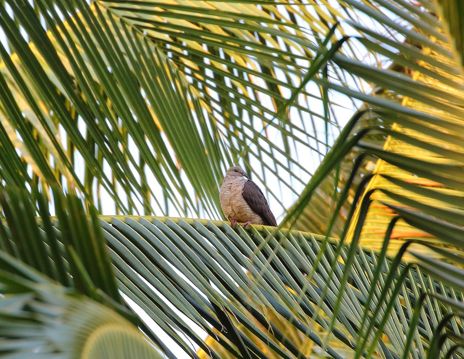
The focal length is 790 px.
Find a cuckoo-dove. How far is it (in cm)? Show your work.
Location: (244, 200)
Edges: (225, 173), (275, 226)
Apparent size = √((275 - 225)² + (226 - 173)²) = 73 px
Real size ≈ 22.0 cm
Distance from the camera = focal length · real size / apparent size = 790 · 22.0 / 73 = 238.1 cm
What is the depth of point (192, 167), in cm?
167.3
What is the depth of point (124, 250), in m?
1.47
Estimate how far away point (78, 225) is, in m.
1.18
